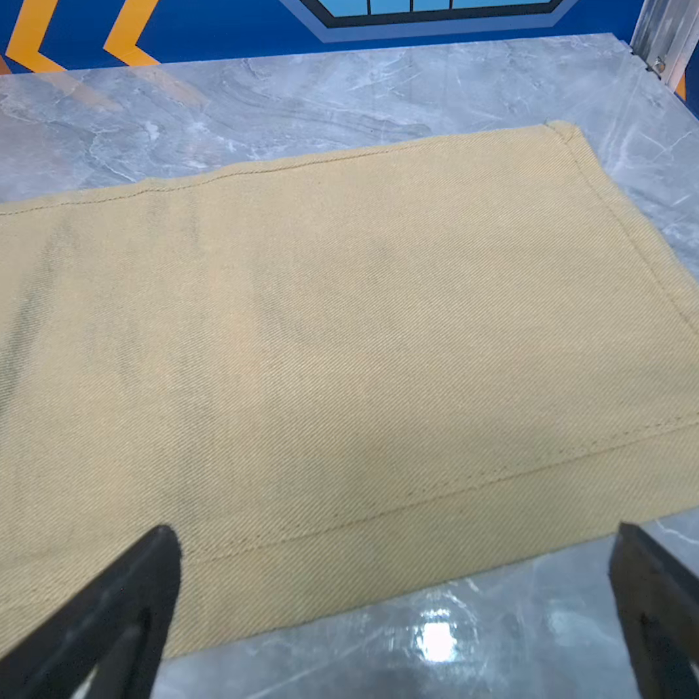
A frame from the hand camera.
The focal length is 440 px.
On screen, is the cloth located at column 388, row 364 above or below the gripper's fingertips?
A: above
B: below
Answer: A: above
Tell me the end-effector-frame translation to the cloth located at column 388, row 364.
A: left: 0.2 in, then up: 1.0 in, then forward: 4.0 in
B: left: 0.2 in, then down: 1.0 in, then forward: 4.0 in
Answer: B: left: 0.2 in, then down: 1.0 in, then forward: 4.0 in
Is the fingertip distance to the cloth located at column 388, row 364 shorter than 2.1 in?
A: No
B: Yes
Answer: A: No
